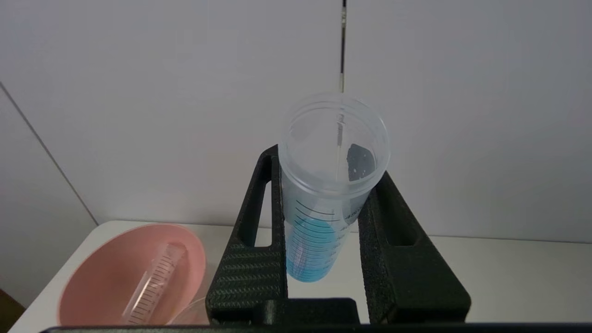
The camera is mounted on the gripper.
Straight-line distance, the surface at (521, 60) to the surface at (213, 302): thirty-four centimetres.
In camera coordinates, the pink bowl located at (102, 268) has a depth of thirty-six centimetres.
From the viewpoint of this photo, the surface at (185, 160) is forty centimetres away.
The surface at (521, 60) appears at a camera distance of twenty-eight centimetres.
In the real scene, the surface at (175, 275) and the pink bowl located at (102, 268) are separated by nine centimetres, point to point.
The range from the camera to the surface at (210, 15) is twenty-eight centimetres.
